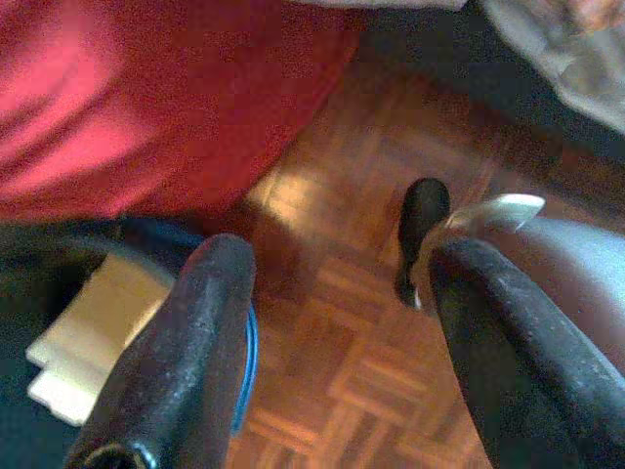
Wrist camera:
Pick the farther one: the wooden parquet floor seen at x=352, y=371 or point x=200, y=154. The wooden parquet floor seen at x=352, y=371.
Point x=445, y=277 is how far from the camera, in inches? About 3.6 in.
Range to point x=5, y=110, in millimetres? About 184 mm.
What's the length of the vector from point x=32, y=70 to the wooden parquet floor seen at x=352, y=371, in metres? About 0.612 m.
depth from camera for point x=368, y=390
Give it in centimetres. About 67.0 cm.
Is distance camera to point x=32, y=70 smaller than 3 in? No.
